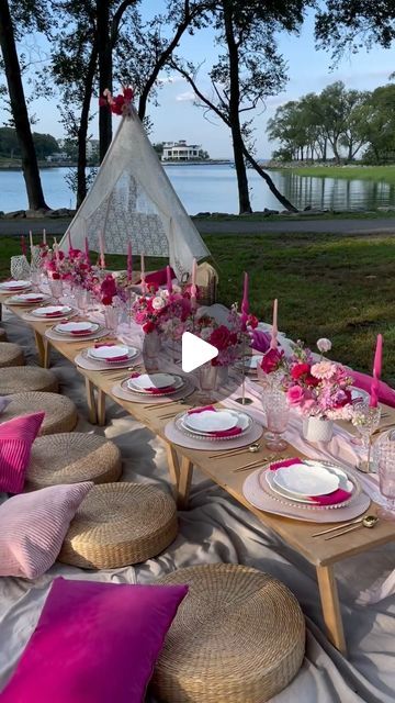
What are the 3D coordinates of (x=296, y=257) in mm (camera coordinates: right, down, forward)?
(1579, -1491, 9711)

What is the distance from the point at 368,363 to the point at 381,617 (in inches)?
122

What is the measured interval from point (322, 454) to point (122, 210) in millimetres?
5539

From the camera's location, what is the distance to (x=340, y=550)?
174cm

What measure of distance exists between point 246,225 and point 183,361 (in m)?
12.3

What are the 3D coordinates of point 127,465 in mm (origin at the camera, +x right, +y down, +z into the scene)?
(-388, 632, 3400)

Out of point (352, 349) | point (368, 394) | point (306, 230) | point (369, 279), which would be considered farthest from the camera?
point (306, 230)

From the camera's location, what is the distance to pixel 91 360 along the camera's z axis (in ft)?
11.2

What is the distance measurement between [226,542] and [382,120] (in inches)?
2361

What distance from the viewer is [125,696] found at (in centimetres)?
161

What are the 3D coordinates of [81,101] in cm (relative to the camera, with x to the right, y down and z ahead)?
(-302, -651, 1593)

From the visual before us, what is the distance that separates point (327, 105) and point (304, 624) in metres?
66.3

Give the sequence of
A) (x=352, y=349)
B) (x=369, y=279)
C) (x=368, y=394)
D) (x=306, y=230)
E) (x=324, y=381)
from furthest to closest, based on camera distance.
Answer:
(x=306, y=230), (x=369, y=279), (x=352, y=349), (x=368, y=394), (x=324, y=381)

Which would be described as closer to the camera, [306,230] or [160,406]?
[160,406]

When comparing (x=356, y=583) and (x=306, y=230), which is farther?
(x=306, y=230)

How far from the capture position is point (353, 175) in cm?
4706

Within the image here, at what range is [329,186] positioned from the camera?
121 feet

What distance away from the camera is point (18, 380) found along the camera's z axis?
13.6ft

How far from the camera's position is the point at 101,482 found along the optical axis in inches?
116

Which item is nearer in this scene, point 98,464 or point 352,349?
point 98,464

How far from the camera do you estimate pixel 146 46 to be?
53.1ft

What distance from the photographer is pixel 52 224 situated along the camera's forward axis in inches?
534

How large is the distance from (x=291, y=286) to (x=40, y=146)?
2684 centimetres
